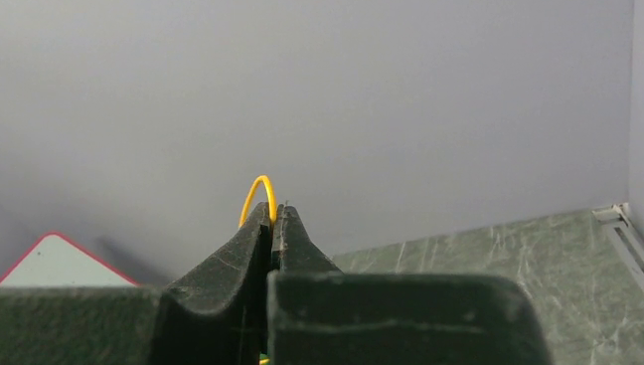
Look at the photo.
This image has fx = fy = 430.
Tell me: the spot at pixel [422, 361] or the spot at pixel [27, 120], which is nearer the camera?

The spot at pixel [422, 361]

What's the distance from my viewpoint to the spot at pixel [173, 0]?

60.3 cm

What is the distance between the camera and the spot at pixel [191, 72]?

67.5 cm

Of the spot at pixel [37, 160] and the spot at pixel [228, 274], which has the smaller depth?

The spot at pixel [228, 274]

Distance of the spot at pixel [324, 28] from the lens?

61.7 cm

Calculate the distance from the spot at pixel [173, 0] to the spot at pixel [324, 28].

22.5 cm

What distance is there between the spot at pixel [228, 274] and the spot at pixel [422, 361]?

6.0 cm

